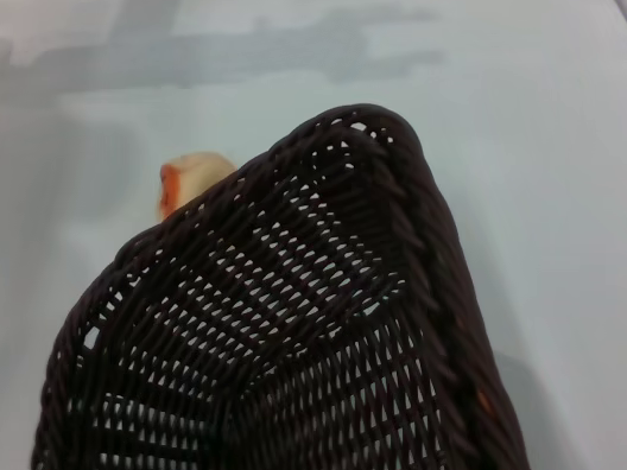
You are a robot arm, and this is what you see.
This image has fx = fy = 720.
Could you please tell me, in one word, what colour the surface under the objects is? White
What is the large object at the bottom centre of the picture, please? It is a dark woven basket.
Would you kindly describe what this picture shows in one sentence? A dark woven basket is seen close up over a pale surface, with a small cream and orange object partly hidden behind its rim.
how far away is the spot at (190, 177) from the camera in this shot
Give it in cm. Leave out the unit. 42.4
